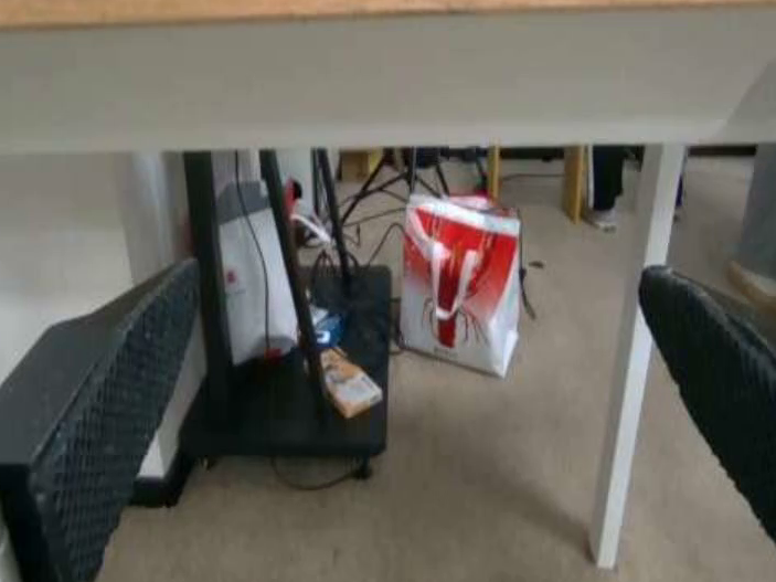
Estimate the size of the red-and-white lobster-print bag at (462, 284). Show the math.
True span ≈ 29.2 cm
Endpoints: (403, 282), (519, 287)
Span in pixels = √((519 - 403)² + (287 - 282)²) = 116 px
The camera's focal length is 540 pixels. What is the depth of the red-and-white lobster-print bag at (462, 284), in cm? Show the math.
Distance = focal length · true span / span in pixels = 540 · 29.2 / 116 = 135.9 cm
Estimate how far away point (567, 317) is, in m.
1.60
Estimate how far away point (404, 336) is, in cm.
145.4
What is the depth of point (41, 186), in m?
0.87
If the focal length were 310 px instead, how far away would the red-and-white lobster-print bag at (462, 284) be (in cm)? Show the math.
Distance = focal length · true span / span in pixels = 310 · 29.2 / 116 = 78.0 cm
